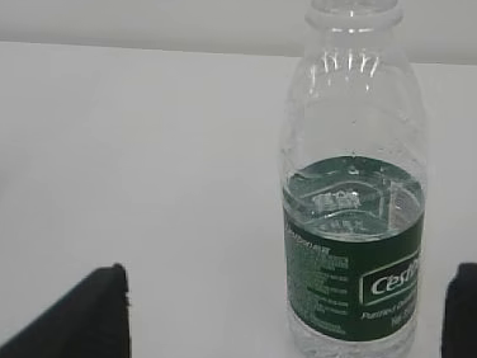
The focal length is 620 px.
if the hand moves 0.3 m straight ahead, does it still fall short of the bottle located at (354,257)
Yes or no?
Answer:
No
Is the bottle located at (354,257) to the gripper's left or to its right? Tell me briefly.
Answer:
Right, I think.
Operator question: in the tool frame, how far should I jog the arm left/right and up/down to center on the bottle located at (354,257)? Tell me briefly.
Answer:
The gripper should go 0.032 m right and 0.069 m down.
